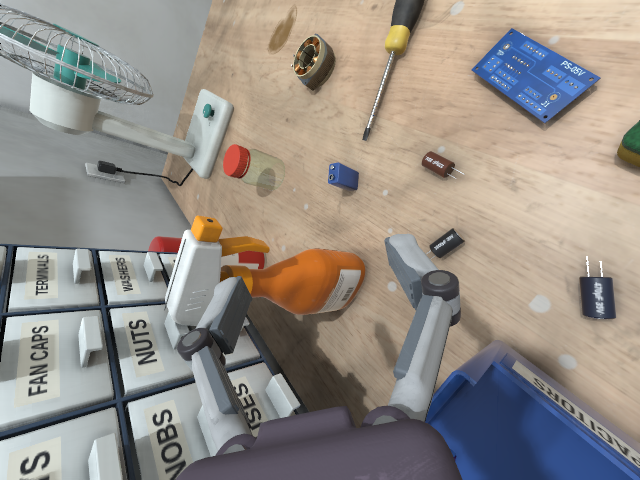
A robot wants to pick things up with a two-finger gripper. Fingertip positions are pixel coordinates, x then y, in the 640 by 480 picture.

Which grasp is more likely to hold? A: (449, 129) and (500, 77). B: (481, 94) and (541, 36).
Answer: B

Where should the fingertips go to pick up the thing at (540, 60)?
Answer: [[495, 109], [566, 44]]

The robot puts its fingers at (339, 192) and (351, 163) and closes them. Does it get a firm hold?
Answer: Yes

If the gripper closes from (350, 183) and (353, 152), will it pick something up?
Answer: No

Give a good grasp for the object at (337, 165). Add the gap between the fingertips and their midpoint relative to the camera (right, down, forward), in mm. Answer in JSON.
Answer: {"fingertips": [[343, 202], [350, 155]], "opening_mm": 63, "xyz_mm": [36, -82, 364]}

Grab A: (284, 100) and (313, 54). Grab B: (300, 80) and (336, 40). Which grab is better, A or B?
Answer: B

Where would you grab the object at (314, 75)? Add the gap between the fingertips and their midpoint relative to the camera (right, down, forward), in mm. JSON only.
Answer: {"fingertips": [[303, 91], [334, 38]], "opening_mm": 87, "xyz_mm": [-3, -281, 436]}

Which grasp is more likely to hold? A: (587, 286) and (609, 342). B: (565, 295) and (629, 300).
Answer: B

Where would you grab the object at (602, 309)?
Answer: [[560, 295], [636, 299]]

